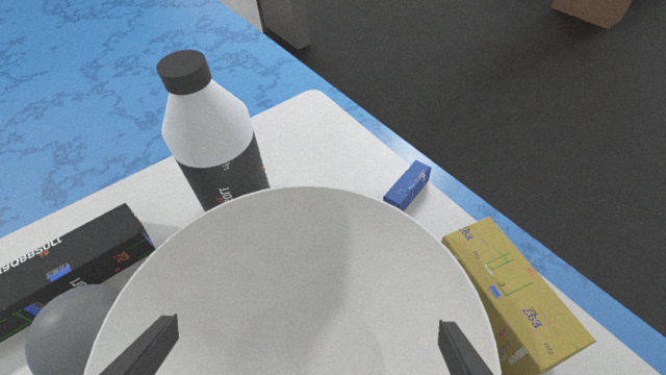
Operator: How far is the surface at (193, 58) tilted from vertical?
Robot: 90 degrees
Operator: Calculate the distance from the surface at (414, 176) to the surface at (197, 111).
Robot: 0.192 m
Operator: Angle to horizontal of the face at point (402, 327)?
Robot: 34 degrees
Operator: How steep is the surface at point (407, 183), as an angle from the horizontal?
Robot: 1 degree
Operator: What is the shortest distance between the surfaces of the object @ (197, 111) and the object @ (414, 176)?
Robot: 0.100 m
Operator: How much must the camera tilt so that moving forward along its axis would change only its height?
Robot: 39 degrees
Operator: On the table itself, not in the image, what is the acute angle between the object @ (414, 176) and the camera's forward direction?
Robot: 43 degrees
